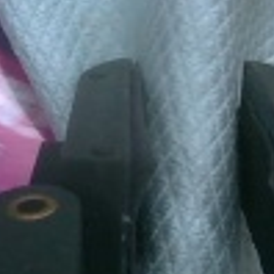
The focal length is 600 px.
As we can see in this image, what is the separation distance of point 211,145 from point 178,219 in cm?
1.2

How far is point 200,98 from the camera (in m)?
0.09

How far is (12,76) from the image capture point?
0.368ft

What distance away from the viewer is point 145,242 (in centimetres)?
8.7

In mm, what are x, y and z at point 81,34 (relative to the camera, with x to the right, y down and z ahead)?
(-9, -18, 101)

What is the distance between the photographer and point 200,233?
0.09 metres

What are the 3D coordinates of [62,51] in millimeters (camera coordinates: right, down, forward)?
(-12, -14, 100)

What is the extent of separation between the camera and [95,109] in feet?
0.27

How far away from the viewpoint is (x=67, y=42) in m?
0.10

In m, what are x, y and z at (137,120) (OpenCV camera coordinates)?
(0.000, -0.002, 0.084)

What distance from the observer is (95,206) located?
0.238ft

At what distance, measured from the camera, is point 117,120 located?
8.0 cm

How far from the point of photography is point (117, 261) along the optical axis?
73 millimetres
